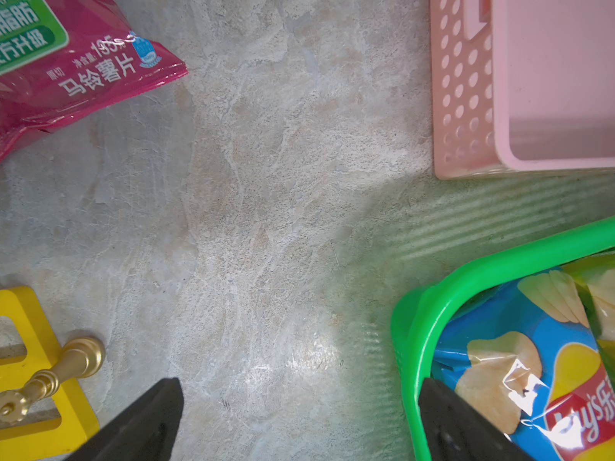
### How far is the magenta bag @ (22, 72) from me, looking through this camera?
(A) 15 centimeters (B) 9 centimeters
(A) 15 centimeters

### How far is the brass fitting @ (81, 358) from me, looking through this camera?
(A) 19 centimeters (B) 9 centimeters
(A) 19 centimeters

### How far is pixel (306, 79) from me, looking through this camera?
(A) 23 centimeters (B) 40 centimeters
(A) 23 centimeters

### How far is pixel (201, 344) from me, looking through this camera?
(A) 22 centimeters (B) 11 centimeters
(A) 22 centimeters

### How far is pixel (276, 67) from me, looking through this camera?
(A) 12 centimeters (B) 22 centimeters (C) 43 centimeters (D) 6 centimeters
(B) 22 centimeters

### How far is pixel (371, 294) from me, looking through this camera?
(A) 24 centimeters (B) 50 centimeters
(A) 24 centimeters

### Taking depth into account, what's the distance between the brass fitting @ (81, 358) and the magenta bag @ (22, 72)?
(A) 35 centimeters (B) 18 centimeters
(B) 18 centimeters

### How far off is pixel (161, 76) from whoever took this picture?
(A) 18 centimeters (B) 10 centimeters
(A) 18 centimeters

